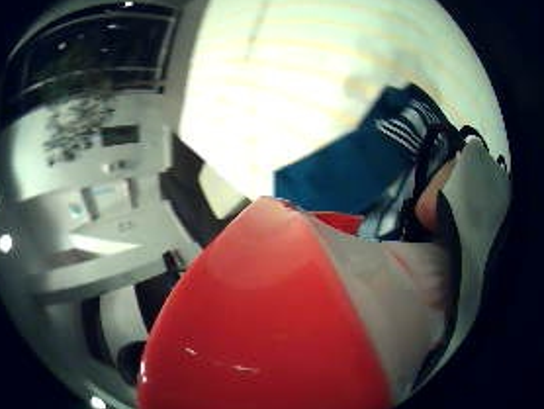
Give the depth of the spot at 296,136 relative to the camera. Roughly is fine.
Answer:
28 cm
Tell me the distance from the viewpoint to the spot at 169,92. Roughly is fine.
Answer:
60 cm
Which is nearest the camera out of the spot at 317,87 and the spot at 229,212?
Answer:
The spot at 317,87
